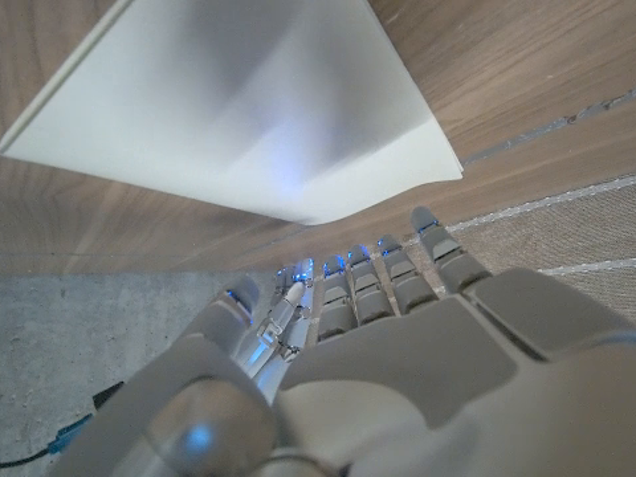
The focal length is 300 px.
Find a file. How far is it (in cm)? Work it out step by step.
Location: (228, 101)
Edges: (24, 112), (431, 112)
Apparent size = 431 - 24 = 407 px
Physical size ~ 24.5 cm
Depth = focal length * physical size / apparent size = 300 * 24.5 / 407 = 18.1 cm
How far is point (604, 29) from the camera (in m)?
0.158
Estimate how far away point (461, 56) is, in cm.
16.4
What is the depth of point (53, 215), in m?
0.320
